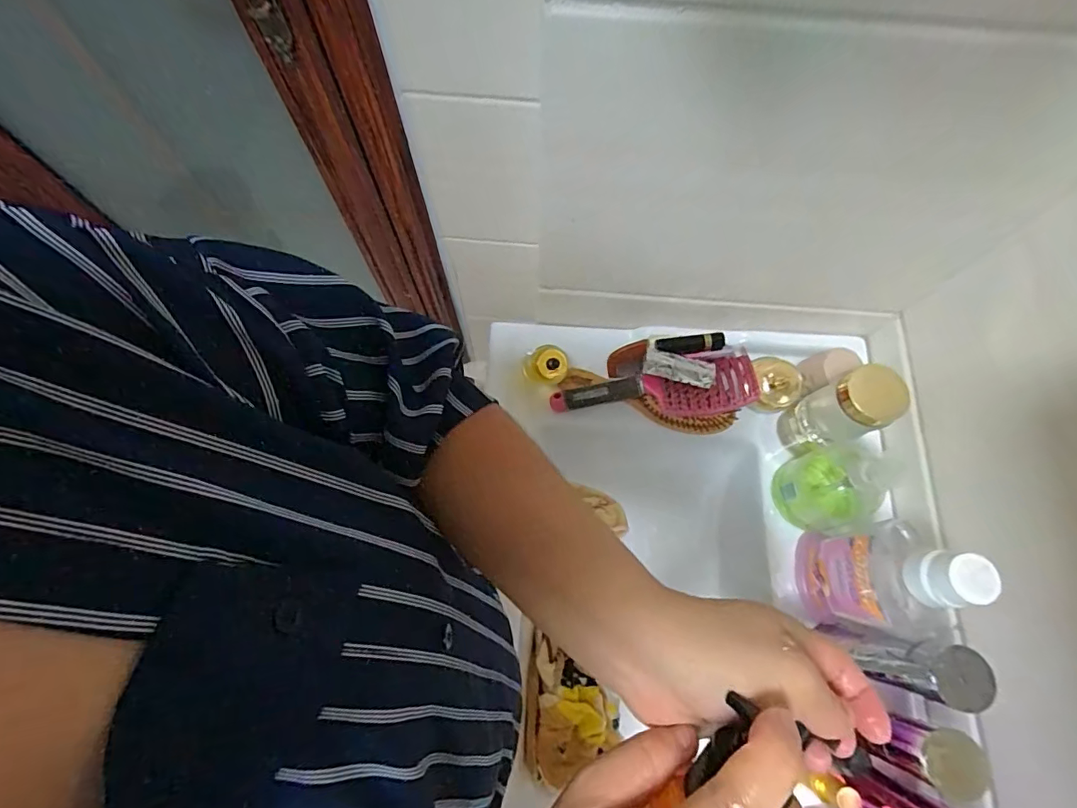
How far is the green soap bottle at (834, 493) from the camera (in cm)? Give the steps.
Endpoints: (770, 484), (893, 484)
Actual size: about 12.8 cm
Apparent size = 893 - 770 = 123 px
Focal length: about 500 px
Distance = focal length * actual size / apparent size = 500 * 12.8 / 123 = 52.0 cm
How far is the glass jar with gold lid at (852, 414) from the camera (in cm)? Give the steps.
Endpoints: (780, 442), (904, 380)
Actual size: about 15.1 cm
Apparent size = sqrt((904 - 780)^2 + (442 - 380)^2) = 139 px
Distance = focal length * actual size / apparent size = 500 * 15.1 / 139 = 54.3 cm
